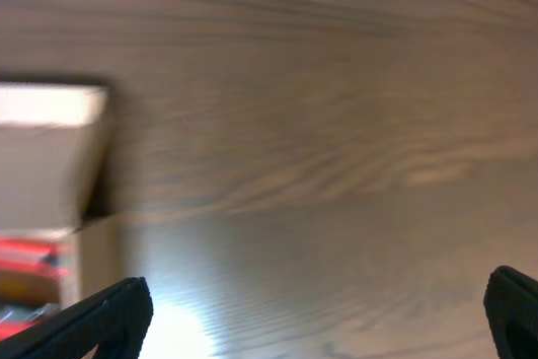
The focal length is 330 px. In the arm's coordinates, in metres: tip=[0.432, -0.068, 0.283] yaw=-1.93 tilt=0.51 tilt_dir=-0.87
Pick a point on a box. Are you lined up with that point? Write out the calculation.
Box: pixel (50, 113)
Spot straight below the gripper: (241, 213)
Error right in the image ~ -0.191 m
Error up in the image ~ 0.104 m
Image right, in the arm's axes = (cos(yaw), sin(yaw)) = (cos(-1.93), sin(-1.93)) = (-0.352, -0.936)
Image up, in the arm's axes = (-sin(yaw), cos(yaw)) = (0.936, -0.352)
Move = error right * image right + error up * image up = -0.191 * (-0.352, -0.936) + 0.104 * (0.936, -0.352) = (0.165, 0.142) m
Goal = tip + move = (0.432, -0.068) + (0.165, 0.142) = (0.597, 0.074) m
Distance to move = sqrt(0.165**2 + 0.142**2) = 0.218 m
Lined up (within 0.02 m)? 0.218 >= 0.02, so no
